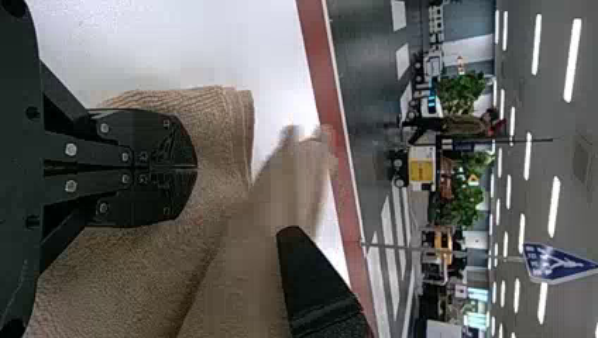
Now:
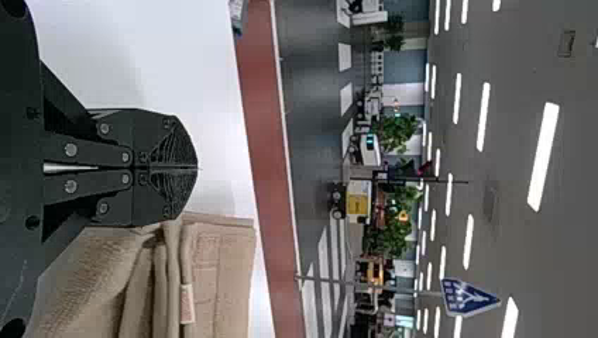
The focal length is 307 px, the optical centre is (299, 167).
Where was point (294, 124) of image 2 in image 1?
[348, 89]
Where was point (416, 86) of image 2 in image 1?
[483, 39]
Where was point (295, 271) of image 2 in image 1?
[359, 237]
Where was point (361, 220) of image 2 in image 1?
[426, 187]
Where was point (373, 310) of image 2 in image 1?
[442, 281]
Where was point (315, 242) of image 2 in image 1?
[377, 210]
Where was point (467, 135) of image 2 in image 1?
[551, 86]
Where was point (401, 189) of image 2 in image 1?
[469, 155]
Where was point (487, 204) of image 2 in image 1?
[577, 164]
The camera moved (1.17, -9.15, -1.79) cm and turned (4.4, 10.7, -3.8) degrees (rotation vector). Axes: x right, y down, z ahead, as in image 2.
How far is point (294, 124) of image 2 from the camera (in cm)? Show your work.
Match in image 1: (348, 89)
Lens distortion: small
Corrected for the turn = (348, 89) rotated by (-4.4, -10.7, 3.8) degrees = (294, 116)
Parallax in y = 116 - 124 = -8 px, too small to triangulate
Estimated depth ~ 348.8 cm
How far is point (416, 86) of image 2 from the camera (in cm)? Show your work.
Match in image 1: (483, 39)
Lens distortion: small
Corrected for the turn = (483, 39) rotated by (-4.4, -10.7, 3.8) degrees = (415, 85)
Parallax in x = 415 - 416 = -1 px, too small to triangulate
Estimated depth ~ 1301.4 cm
